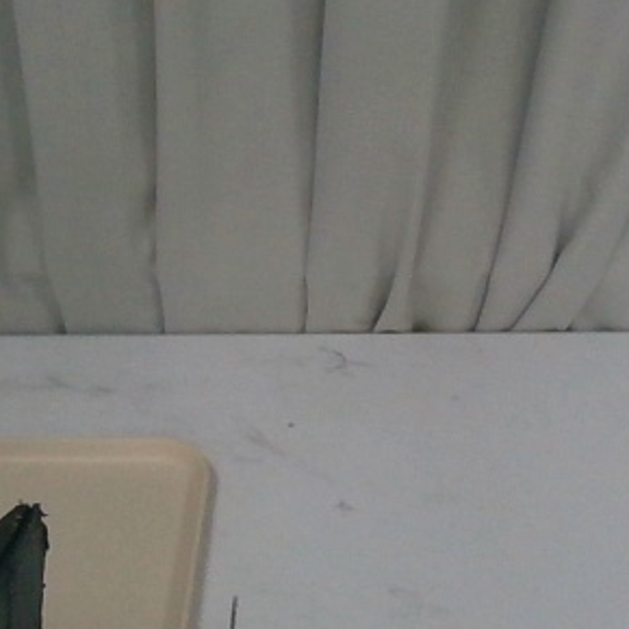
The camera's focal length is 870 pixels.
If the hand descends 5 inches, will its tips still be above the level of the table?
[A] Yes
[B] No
[A]
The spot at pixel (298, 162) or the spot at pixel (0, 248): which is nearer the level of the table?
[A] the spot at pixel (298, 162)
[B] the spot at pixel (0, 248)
[B]
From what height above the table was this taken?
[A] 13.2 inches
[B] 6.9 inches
[A]
